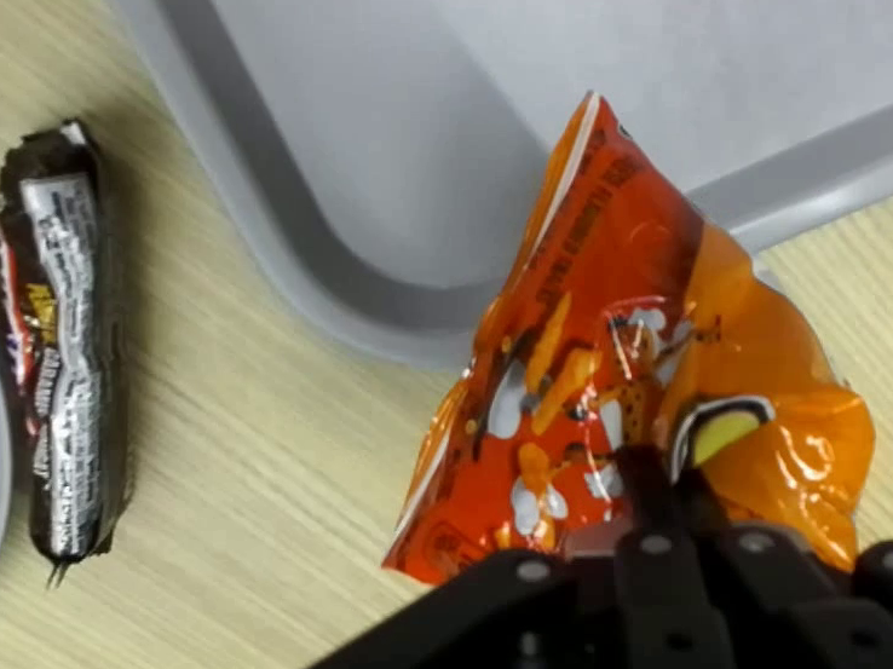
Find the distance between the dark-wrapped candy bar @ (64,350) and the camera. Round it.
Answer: Approx. 0.24 metres.
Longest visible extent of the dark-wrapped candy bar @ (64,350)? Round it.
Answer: Approx. 0.12 metres.
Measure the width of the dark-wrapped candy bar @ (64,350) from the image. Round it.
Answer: Approx. 0.03 metres.
